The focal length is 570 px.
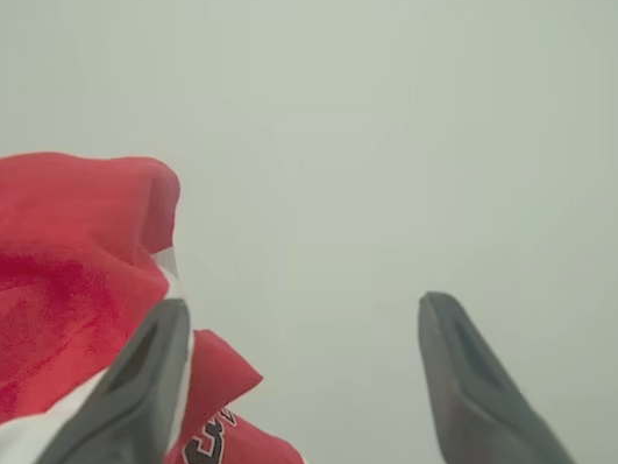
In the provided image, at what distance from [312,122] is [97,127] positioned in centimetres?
26.7

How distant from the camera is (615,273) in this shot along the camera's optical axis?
1.834ft

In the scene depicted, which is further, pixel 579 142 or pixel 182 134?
pixel 182 134

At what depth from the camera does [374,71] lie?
581 mm

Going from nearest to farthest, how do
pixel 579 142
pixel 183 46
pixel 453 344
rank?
1. pixel 453 344
2. pixel 579 142
3. pixel 183 46

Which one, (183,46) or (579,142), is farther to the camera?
(183,46)

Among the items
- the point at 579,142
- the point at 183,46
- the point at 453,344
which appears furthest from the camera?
the point at 183,46

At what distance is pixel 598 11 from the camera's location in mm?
512

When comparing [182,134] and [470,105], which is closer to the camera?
[470,105]

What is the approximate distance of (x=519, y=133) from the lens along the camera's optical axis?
55.7 cm

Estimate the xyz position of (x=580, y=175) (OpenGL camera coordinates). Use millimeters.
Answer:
(255, 53, -550)

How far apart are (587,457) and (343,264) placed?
0.33 meters

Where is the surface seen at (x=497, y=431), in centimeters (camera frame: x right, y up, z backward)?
(2.5, -2.7, -7.6)

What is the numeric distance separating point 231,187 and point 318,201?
104 millimetres

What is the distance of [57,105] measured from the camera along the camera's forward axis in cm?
69.4

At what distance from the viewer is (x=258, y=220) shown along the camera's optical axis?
0.66m

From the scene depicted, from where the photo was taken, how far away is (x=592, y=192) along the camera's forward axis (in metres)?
0.55

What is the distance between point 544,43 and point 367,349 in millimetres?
357

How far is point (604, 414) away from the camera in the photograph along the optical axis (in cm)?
59.0

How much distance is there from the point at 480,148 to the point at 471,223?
7.5 cm

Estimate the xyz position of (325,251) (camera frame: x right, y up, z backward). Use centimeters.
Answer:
(1.7, -2.1, -64.1)

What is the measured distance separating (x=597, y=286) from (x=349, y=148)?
0.924 feet

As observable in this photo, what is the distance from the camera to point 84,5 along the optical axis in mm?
653
